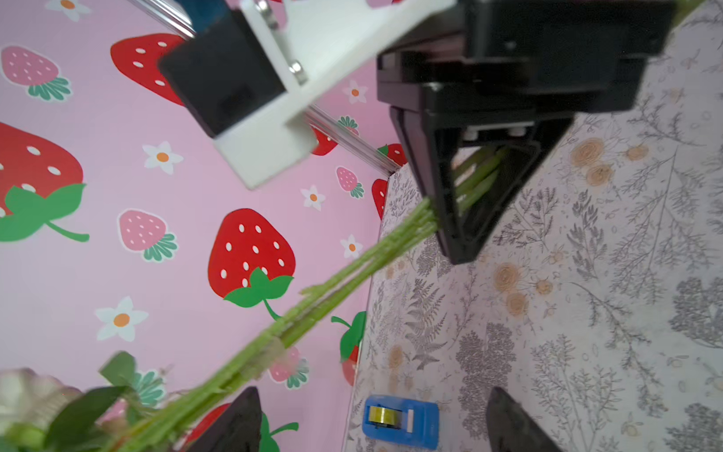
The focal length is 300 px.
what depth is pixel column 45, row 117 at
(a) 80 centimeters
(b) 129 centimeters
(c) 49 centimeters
c
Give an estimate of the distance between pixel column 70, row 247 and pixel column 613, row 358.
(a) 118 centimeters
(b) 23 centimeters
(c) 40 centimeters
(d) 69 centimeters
d
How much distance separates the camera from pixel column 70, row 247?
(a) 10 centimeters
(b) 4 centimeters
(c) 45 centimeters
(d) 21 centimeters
c
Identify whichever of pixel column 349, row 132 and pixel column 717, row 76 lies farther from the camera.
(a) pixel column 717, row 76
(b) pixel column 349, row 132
b
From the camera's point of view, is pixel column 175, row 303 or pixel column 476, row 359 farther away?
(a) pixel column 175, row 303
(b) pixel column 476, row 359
a
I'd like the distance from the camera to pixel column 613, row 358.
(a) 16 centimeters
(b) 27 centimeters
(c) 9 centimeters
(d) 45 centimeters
b
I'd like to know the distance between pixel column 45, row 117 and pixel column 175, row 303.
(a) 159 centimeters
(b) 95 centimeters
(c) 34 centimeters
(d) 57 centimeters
c
